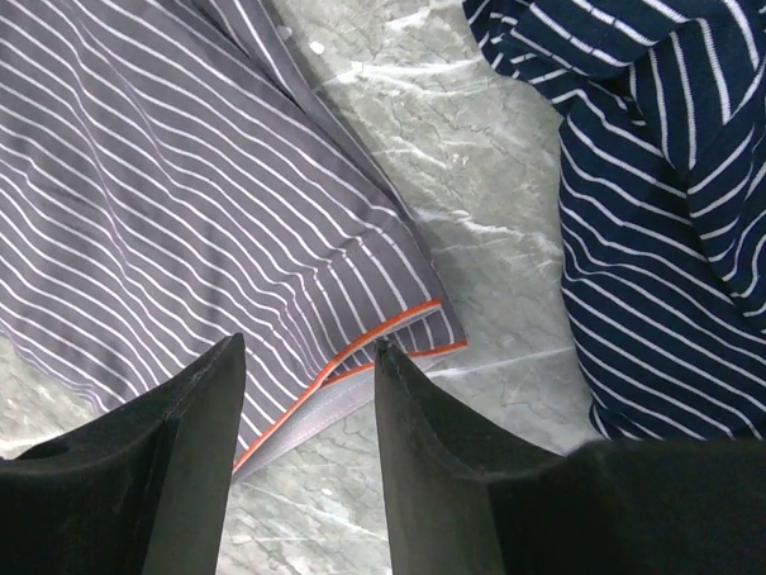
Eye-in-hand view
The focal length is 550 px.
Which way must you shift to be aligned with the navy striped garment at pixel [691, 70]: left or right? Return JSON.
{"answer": "right"}
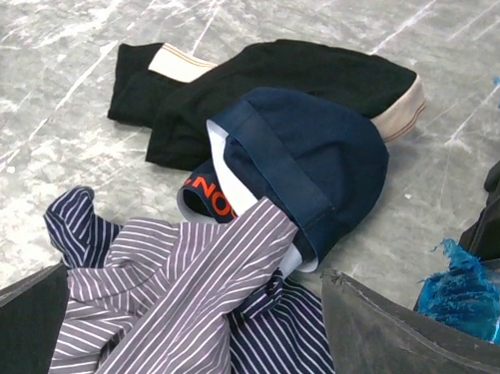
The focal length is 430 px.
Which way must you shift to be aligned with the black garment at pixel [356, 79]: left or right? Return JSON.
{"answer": "right"}
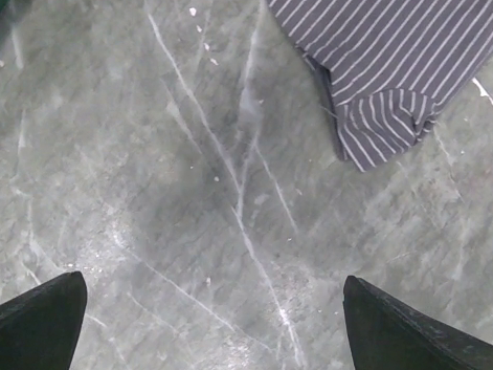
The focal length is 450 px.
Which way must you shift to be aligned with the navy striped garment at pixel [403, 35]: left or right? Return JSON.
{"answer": "right"}
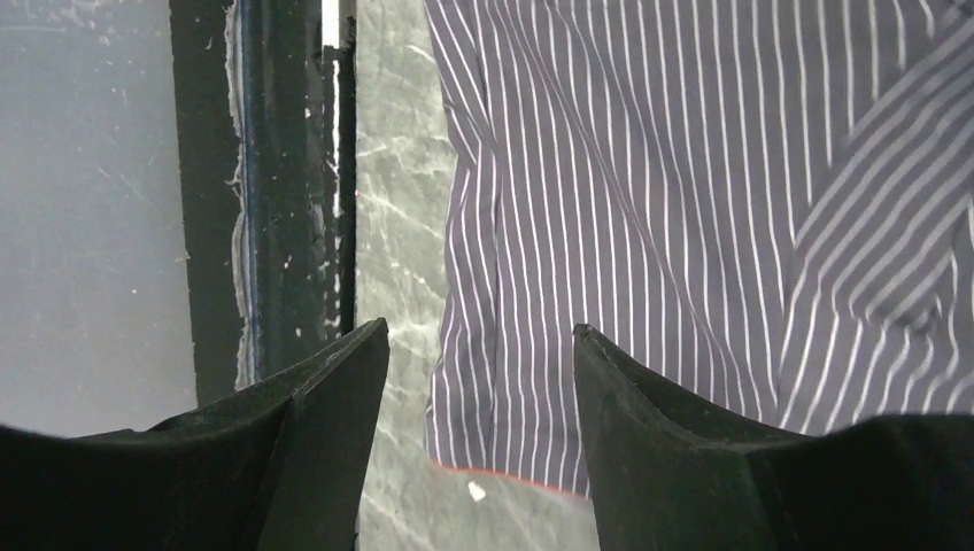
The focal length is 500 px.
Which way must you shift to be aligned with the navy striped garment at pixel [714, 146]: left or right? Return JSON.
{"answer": "right"}
